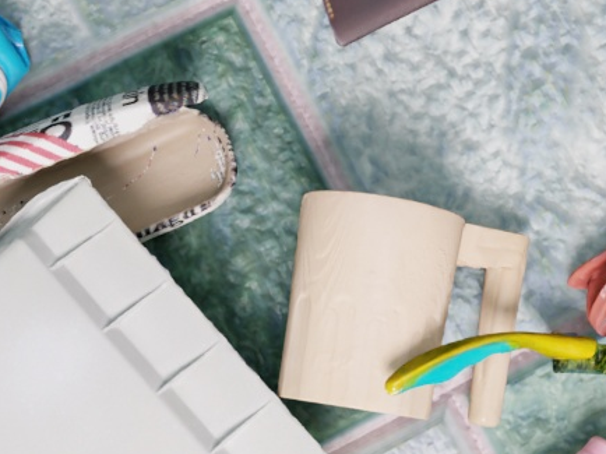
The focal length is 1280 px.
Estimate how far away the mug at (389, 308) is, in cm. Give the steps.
Edges: (290, 289), (516, 326)
Actual span ~ 11.7 cm
Span in pixels = sqrt((516 - 290)**2 + (326 - 289)**2) = 229 px
Depth = focal length * actual span / span in pixels = 1280 * 11.7 / 229 = 65.4 cm
